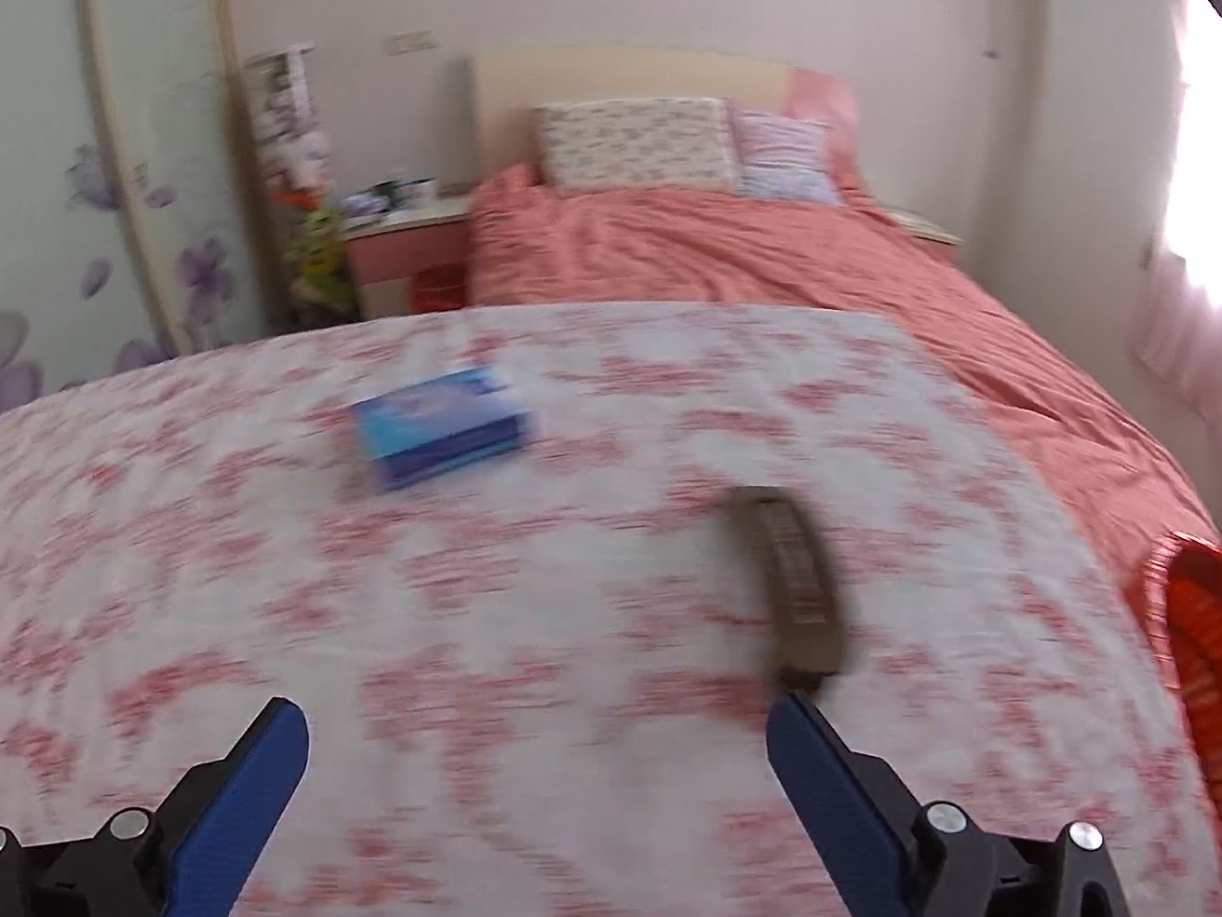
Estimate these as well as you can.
Tell me how far into the scene the blue box at x=442, y=428 sits, measured from the camera.

~249 millimetres

What does the blue box at x=442, y=428 measure lengthwise?

~73 millimetres

I'm trying to tell which is farther from the camera, the brown curved wrapper at x=794, y=577 or the desk at x=77, y=605.

the desk

